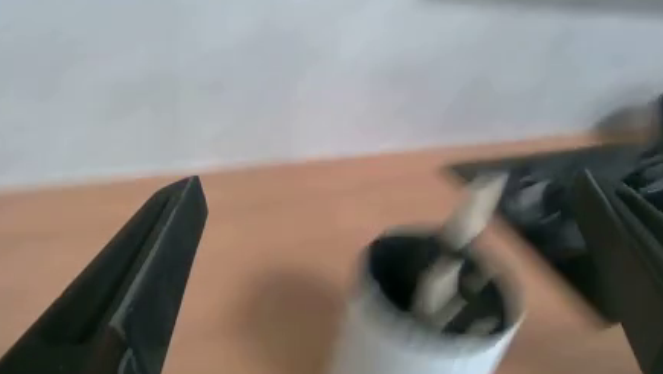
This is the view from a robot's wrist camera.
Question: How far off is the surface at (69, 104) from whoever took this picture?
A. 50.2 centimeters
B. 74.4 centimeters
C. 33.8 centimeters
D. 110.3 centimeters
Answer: B. 74.4 centimeters

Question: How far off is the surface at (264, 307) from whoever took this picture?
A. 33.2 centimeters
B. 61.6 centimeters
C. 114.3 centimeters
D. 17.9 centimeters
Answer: B. 61.6 centimeters

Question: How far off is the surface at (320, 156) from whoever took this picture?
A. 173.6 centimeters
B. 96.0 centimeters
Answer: B. 96.0 centimeters

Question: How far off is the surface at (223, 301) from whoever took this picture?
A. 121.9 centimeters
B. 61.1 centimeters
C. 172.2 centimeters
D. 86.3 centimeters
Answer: B. 61.1 centimeters

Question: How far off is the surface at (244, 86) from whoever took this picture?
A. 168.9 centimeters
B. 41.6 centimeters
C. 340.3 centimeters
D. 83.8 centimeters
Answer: D. 83.8 centimeters

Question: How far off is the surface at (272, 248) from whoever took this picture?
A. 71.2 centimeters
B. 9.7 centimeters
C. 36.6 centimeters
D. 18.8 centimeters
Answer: A. 71.2 centimeters

